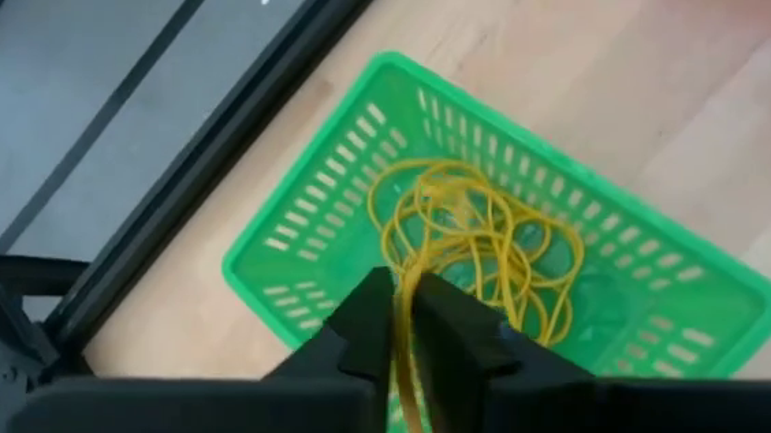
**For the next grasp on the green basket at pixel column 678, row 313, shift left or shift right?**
Right.

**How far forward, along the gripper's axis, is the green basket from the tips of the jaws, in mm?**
About 36 mm.

